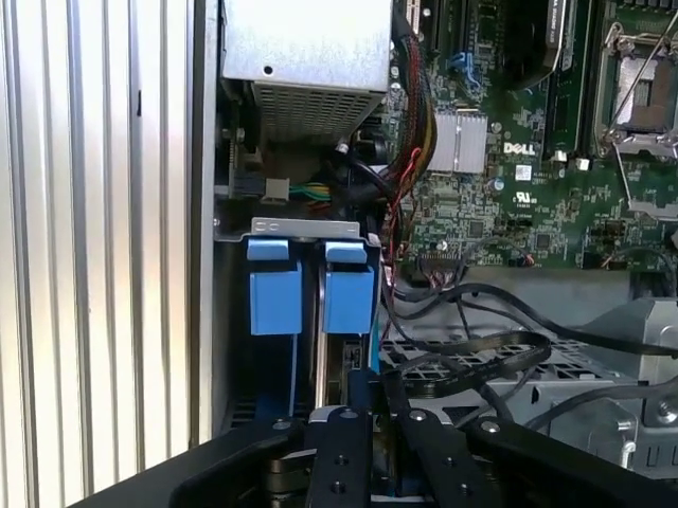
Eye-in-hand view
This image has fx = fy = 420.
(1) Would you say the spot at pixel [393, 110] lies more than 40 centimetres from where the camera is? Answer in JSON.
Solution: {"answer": false}
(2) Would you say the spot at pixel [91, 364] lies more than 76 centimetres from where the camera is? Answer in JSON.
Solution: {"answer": false}
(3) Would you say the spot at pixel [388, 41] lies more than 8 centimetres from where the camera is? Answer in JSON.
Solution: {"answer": true}
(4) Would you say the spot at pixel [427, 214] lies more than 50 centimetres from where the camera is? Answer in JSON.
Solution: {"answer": false}
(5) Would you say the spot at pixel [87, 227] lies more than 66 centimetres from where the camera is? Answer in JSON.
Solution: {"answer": false}
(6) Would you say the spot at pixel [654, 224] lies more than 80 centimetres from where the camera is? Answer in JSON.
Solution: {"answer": false}
